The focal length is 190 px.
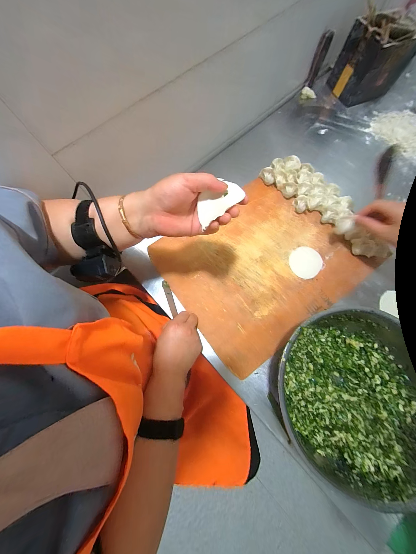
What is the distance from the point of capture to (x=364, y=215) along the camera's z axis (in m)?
0.38

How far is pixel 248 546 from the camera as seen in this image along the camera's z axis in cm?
78.9

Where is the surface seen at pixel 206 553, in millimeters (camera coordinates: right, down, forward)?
(-6, 1146, 799)

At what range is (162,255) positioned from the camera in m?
0.46

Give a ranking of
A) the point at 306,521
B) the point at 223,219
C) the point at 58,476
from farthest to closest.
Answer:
the point at 306,521 > the point at 223,219 > the point at 58,476

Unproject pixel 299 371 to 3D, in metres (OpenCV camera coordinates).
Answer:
(0.174, 0.180, 0.368)

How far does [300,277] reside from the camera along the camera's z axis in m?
0.45

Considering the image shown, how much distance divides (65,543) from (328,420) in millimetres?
398

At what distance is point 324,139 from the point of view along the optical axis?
56.6cm

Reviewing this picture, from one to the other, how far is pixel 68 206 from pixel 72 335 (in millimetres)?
205

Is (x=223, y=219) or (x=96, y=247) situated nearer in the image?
(x=223, y=219)

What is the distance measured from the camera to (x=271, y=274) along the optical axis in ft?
1.47

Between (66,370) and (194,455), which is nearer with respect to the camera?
(66,370)

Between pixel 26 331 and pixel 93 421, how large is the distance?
94 mm

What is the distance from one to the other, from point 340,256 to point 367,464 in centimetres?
38.2

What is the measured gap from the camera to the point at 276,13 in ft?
1.26

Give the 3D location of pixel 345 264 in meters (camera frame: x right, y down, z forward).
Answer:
(0.320, -0.029, 0.450)

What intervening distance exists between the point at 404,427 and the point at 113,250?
1.888ft

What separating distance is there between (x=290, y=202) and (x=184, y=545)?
56.60 inches

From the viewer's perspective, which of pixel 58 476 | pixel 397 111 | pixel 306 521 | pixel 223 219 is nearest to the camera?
pixel 58 476

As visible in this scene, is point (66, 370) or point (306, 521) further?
point (306, 521)

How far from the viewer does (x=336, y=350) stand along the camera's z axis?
1.259ft

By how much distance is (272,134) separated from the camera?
0.58m
